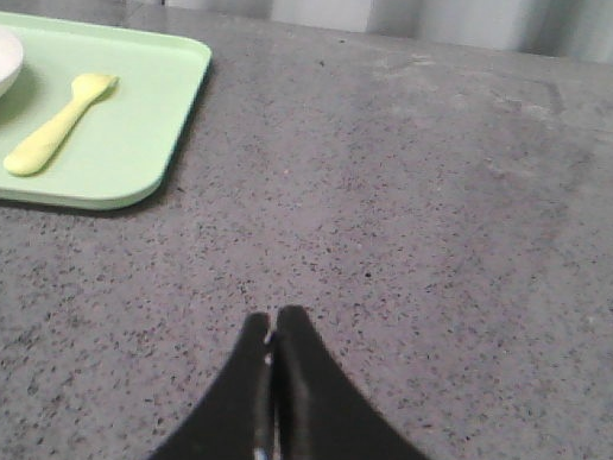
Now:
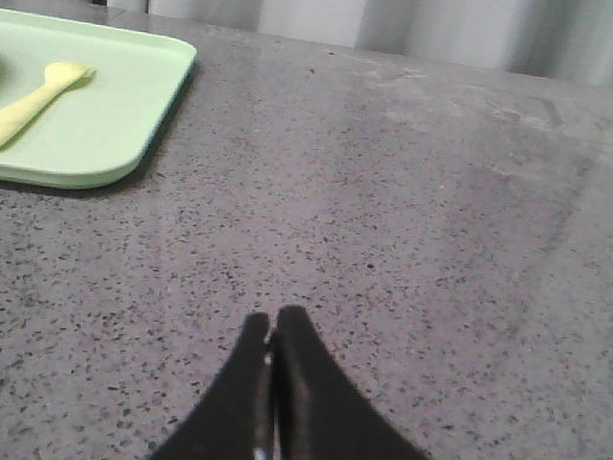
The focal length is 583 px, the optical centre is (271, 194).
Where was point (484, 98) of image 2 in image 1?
[488, 85]
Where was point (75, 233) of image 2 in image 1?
[109, 254]
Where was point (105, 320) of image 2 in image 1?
[138, 337]
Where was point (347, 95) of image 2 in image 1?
[354, 91]
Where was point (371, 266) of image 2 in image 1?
[368, 275]
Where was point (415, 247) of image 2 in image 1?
[409, 254]
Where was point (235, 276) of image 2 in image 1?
[248, 290]
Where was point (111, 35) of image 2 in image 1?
[131, 37]
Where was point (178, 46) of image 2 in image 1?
[194, 47]
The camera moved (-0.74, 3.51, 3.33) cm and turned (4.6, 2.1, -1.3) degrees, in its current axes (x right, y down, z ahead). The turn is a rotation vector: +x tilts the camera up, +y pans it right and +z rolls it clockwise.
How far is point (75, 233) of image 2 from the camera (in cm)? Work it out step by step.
In image 1: (109, 254)
Lens distortion: small
Corrected for the turn = (109, 254) rotated by (-4.6, -2.1, 1.3) degrees = (82, 299)
Parallax in y = 299 - 233 = 66 px
Pixels from centre = 299 - 194 = 105 px
Depth = (focal length * move down - pixels from centre * move ahead) / parallax = (583 * 3.51 - 105 * 3.33) / 66 = (2046.33 - 349.65) / 66 = 1696.68 / 66 = 25.7 cm
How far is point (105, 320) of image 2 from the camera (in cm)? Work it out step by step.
In image 1: (138, 337)
Lens distortion: small
Corrected for the turn = (138, 337) rotated by (-4.6, -2.1, 1.3) degrees = (108, 386)
Parallax in y = 386 - 320 = 66 px
Pixels from centre = 386 - 194 = 192 px
Depth = (focal length * move down - pixels from centre * move ahead) / parallax = (583 * 3.51 - 192 * 3.33) / 66 = (2046.33 - 639.36) / 66 = 1406.97 / 66 = 21.3 cm
